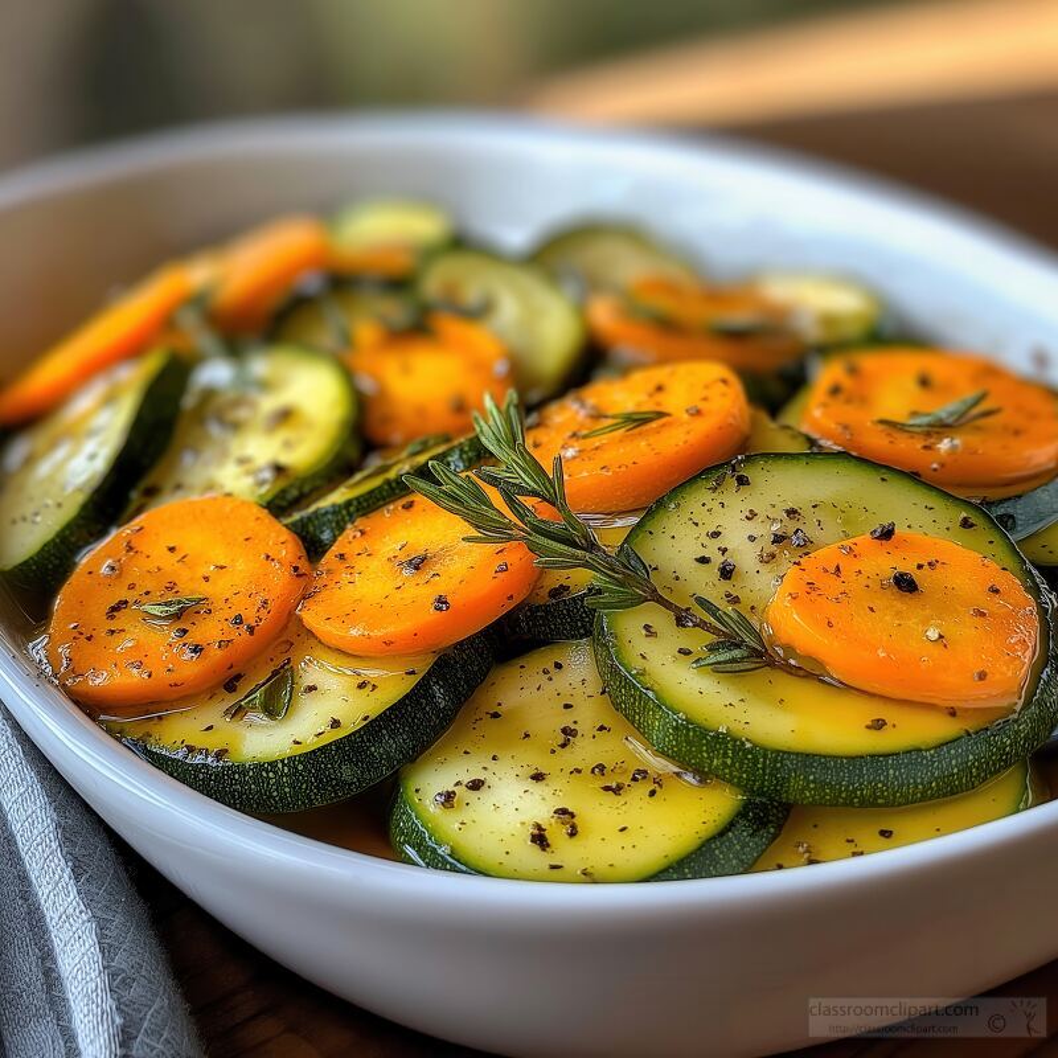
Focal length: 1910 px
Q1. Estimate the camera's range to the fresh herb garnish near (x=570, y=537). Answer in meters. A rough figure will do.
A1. 0.25

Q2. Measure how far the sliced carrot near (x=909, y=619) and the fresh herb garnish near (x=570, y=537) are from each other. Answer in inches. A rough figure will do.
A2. 2

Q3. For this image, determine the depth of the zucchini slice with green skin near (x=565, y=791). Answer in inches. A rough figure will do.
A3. 10

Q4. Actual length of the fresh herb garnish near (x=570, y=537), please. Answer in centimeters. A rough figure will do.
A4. 5

